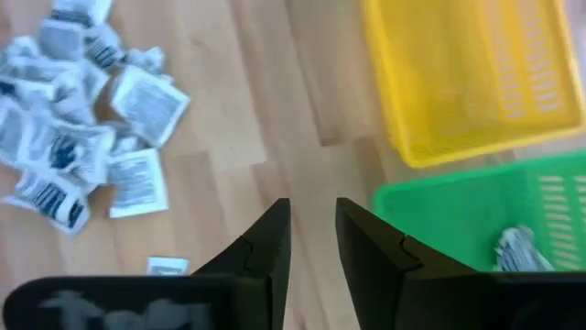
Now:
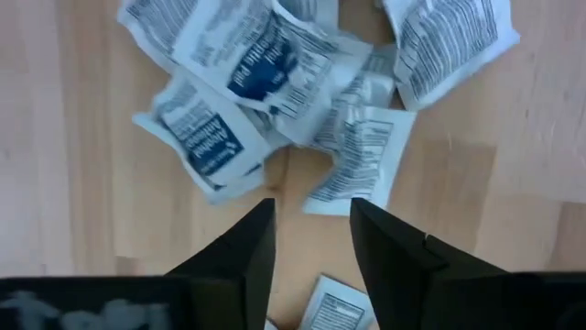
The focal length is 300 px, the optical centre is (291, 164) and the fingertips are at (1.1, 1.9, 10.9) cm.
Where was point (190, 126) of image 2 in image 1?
[37, 193]
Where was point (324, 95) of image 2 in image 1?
[100, 154]
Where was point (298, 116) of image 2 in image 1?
[93, 169]
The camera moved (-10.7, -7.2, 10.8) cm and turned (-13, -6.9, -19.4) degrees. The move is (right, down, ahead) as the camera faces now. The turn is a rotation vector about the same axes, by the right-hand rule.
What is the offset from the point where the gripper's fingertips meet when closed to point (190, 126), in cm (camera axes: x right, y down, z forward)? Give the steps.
In image 1: (37, 193)
Lens distortion: small
Without the rotation = (37, 193) rotated by (13, 6.9, 19.4) degrees = (101, 50)
Disparity in x = 101 - 190 = -89 px
Pixels from centre = 101 - 291 = -190 px
Depth = (focal length * move right - pixels from centre * move ahead) / disparity = (300 * (-10.7) - (-190) * 10.8) / (-89) = (-3210 - (-2052)) / (-89) = -1158 / (-89) = 13.0 cm
Right of the camera = (x - centre x) * depth / focal length = (190 - 291) * 13.0 / 300 = -4.4 cm
Down from the camera = (y - centre y) * depth / focal length = (126 - 164) * 13.0 / 300 = -1.6 cm
Offset = (right, down, depth) - fingertips = (-4.4, -1.6, 13.0) - (1.1, 1.9, 10.9) = (-5.5, -3.5, 2.1) cm
Between the fingers? no
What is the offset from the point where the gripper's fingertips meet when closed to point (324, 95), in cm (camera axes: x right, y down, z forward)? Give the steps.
In image 1: (100, 154)
Lens distortion: small
Without the rotation = (100, 154) rotated by (13, 6.9, 19.4) degrees = (163, 31)
Disparity in x = 163 - 324 = -161 px
Pixels from centre = 163 - 291 = -128 px
Depth = (focal length * move right - pixels from centre * move ahead) / disparity = (300 * (-10.7) - (-128) * 10.8) / (-161) = (-3210 - (-1382.4)) / (-161) = -1827.6 / (-161) = 11.4 cm
Right of the camera = (x - centre x) * depth / focal length = (324 - 291) * 11.4 / 300 = 1.3 cm
Down from the camera = (y - centre y) * depth / focal length = (95 - 164) * 11.4 / 300 = -2.6 cm
Offset = (right, down, depth) - fingertips = (1.3, -2.6, 11.4) - (1.1, 1.9, 10.9) = (0.2, -4.5, 0.5) cm
Between the fingers? no
